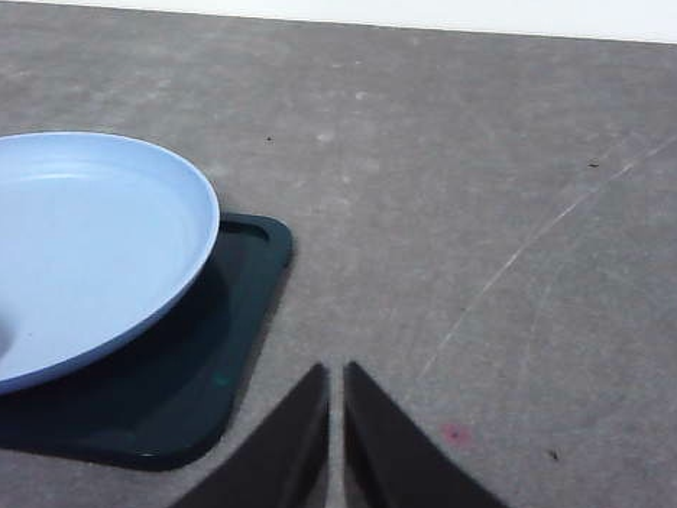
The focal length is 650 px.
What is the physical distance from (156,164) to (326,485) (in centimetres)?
30.1

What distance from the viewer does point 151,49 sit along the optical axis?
0.62 meters

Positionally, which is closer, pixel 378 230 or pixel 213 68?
pixel 378 230

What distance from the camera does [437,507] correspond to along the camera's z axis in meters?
0.08

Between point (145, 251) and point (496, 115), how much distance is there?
0.31 m

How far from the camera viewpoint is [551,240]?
1.236 feet

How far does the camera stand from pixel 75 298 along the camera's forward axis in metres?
0.31

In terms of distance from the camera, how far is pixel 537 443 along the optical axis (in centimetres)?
26.3

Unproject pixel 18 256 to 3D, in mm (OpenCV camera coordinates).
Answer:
(-163, 1, 334)

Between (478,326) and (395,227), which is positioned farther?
(395,227)

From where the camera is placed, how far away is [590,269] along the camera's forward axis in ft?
1.17

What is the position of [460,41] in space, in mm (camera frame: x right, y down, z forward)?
(126, -220, 670)

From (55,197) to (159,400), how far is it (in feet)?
0.54

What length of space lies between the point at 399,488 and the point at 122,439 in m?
0.20

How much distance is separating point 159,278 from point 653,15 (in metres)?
0.59

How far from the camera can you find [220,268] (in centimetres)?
33.9

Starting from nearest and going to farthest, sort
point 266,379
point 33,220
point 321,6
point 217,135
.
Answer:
point 266,379 < point 33,220 < point 217,135 < point 321,6

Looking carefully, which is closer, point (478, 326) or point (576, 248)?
point (478, 326)

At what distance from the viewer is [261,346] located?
0.989 ft

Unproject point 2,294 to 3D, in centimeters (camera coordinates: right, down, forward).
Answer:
(-16.0, 1.9, 31.3)

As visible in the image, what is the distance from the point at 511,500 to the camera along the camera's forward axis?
0.24 metres

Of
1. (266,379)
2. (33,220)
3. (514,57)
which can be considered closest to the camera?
(266,379)
